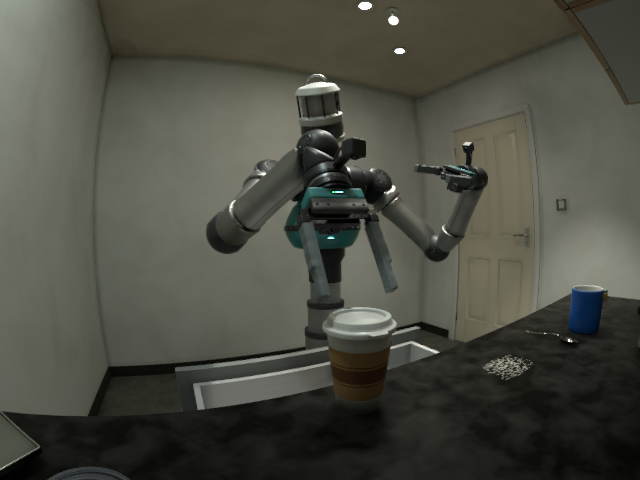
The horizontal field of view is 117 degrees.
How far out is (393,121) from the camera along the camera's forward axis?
296.7cm

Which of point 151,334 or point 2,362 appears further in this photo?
point 151,334

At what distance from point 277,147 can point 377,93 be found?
48.91 inches

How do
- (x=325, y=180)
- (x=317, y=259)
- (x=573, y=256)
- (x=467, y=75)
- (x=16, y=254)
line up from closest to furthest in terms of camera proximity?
(x=317, y=259) → (x=325, y=180) → (x=16, y=254) → (x=573, y=256) → (x=467, y=75)

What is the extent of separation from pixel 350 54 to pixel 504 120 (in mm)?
1378

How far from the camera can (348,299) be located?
277.1 centimetres

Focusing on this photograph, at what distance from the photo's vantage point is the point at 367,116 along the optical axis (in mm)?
2829

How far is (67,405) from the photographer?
0.997 meters

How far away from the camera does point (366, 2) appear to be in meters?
1.549

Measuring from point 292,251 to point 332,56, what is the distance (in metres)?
1.643

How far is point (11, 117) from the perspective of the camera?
2.124 feet

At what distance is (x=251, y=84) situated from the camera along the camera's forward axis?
7.662 ft

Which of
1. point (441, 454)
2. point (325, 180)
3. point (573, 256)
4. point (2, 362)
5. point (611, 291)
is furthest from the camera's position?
point (573, 256)

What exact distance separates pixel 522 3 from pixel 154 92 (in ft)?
8.743

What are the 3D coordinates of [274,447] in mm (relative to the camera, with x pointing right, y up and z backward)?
(-48, -219, -280)

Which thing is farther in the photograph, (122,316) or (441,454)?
(122,316)

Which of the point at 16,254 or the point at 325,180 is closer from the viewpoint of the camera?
the point at 325,180

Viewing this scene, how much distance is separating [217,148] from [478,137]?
219.6 cm

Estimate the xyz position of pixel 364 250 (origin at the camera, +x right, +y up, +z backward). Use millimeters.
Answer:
(404, -95, -2833)

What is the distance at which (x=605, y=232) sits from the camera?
4.827 feet

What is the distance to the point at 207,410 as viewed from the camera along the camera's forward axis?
0.345m

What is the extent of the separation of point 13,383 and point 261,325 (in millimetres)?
1914

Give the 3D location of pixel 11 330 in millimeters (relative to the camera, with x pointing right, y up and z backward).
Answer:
(-1048, -307, -667)
